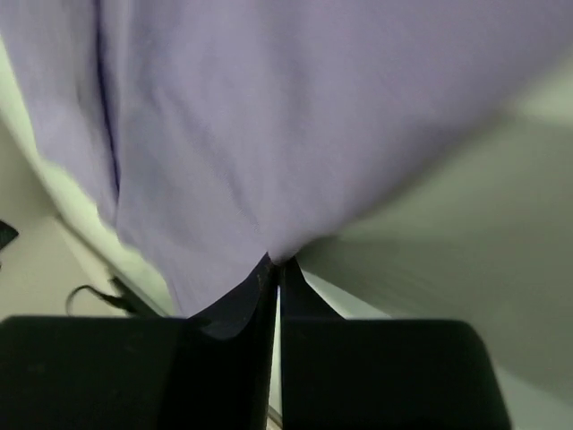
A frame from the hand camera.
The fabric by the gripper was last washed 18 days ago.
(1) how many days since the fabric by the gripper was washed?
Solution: It was last washed 18 days ago.
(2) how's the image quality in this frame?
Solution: It's dim and rather blurry, with soft detail across the frame.
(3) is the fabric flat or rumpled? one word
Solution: rumpled
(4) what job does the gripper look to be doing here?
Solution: handling a piece of fabric
(5) How far forward, along the gripper's axis, is the lilac cloth at (x=269, y=107) from the tips of the jaws?
Solution: 1.2 cm
